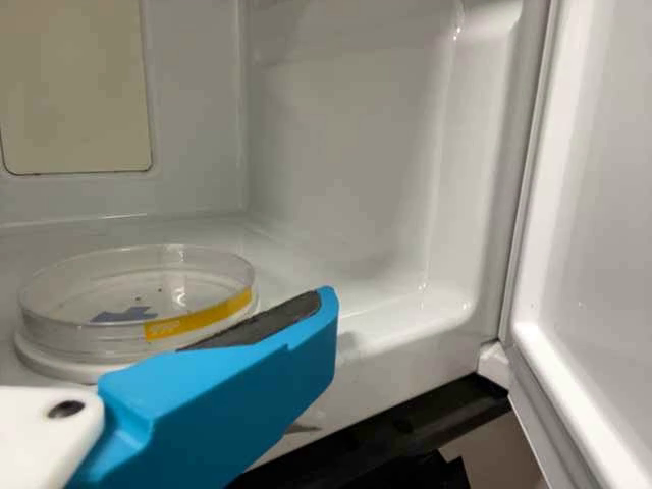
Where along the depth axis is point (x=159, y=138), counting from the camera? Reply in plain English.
Maybe 0.388 meters.

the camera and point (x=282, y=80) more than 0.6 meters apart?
No.

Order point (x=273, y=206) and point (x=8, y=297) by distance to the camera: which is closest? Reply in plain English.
Pretty sure it's point (x=8, y=297).

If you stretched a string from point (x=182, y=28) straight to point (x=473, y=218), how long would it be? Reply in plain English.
0.291 meters

